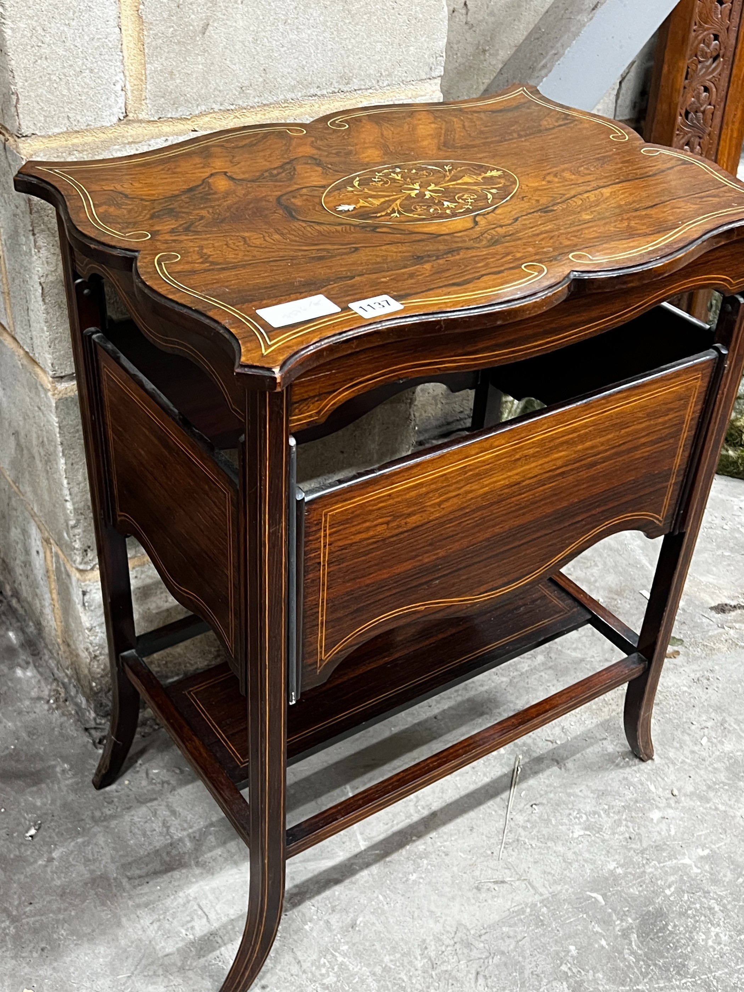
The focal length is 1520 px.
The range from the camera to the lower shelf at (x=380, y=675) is 1.68 m.
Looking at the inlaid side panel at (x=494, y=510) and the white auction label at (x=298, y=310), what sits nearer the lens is the white auction label.
